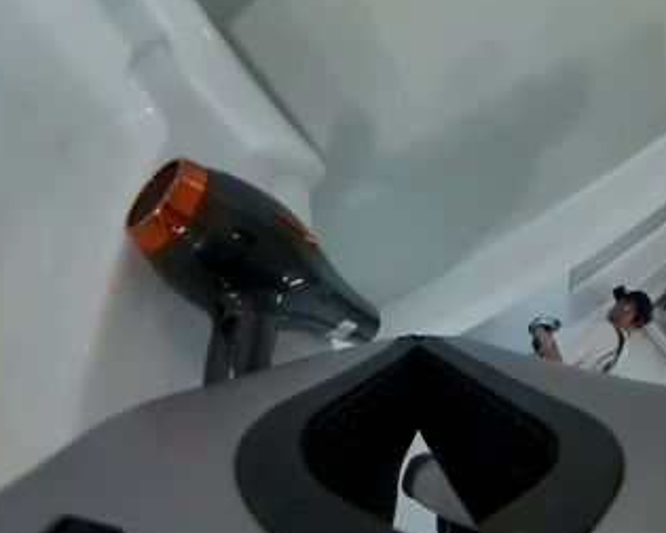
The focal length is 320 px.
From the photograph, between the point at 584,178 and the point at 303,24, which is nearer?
the point at 303,24

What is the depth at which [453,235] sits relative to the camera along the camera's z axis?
1039 millimetres

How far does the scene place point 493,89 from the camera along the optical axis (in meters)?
0.60

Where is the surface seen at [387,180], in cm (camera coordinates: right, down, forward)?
(13.5, -21.5, 78.3)

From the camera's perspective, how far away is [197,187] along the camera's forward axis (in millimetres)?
174

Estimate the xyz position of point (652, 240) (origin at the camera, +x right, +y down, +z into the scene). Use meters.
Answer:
(2.166, -0.054, 1.539)

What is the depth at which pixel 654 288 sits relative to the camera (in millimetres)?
2053

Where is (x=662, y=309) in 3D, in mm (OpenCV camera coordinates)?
(3772, 782, 2620)

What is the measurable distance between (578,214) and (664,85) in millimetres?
619

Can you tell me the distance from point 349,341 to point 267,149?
0.29 m

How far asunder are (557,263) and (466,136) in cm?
70.7

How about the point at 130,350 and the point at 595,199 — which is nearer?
the point at 130,350

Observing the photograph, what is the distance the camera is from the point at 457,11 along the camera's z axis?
0.45m

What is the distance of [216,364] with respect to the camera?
0.614 feet

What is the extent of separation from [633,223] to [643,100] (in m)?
0.55

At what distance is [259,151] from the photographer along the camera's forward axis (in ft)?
1.43

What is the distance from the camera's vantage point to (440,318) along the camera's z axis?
117.6cm

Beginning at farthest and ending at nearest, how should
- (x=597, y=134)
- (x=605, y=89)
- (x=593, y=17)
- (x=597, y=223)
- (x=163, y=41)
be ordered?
(x=597, y=223), (x=597, y=134), (x=605, y=89), (x=593, y=17), (x=163, y=41)

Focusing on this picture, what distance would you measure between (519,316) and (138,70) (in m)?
2.41

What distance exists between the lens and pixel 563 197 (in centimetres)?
101.8

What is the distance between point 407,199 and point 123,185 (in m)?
0.72

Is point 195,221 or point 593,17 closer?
point 195,221

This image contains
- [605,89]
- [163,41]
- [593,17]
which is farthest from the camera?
[605,89]
